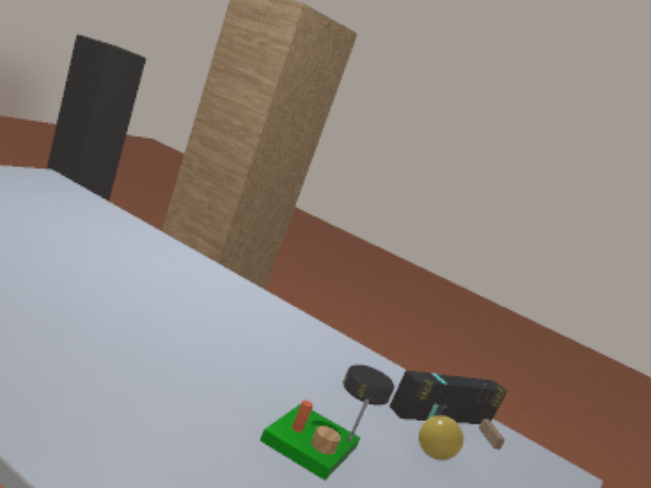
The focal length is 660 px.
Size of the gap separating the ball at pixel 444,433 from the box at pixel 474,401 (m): 0.065
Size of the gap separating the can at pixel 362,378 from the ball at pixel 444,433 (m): 0.099
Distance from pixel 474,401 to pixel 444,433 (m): 0.209
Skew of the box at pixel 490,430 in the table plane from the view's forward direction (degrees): 17
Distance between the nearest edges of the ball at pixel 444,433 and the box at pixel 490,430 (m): 0.130
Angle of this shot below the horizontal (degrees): 12
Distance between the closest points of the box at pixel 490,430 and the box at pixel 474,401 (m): 0.012
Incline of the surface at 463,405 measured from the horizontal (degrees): 90
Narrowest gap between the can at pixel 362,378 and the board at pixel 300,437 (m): 0.152
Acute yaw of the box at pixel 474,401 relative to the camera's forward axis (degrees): 56
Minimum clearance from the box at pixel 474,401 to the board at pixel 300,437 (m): 0.171
